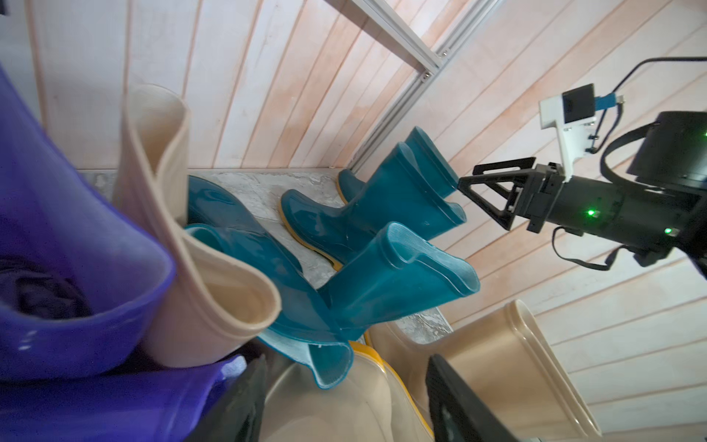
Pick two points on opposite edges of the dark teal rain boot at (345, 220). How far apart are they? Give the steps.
Physical size ~ 26.8 cm
Edge pixels: (298, 241), (430, 184)
Size in the image = sqrt((430 - 298)**2 + (241 - 184)**2) = 144 px
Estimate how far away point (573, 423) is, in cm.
28.8
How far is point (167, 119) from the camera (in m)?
0.159
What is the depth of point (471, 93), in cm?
63.8
